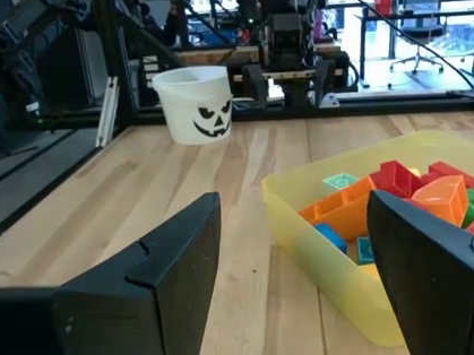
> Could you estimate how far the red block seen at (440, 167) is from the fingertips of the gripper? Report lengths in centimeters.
Around 38.6 centimeters to the red block seen at (440, 167).
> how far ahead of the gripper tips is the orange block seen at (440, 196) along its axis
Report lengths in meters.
Looks like 0.197 meters.
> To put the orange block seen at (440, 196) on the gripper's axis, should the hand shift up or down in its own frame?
In the gripper frame, pointing straight at the orange block seen at (440, 196) requires the gripper to move down.
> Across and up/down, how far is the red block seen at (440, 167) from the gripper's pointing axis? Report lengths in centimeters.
To line the gripper up with the red block seen at (440, 167) in its own frame, it should move 19.8 centimeters right and 11.9 centimeters down.
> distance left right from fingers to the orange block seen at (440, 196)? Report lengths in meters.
0.145 meters right, more or less.
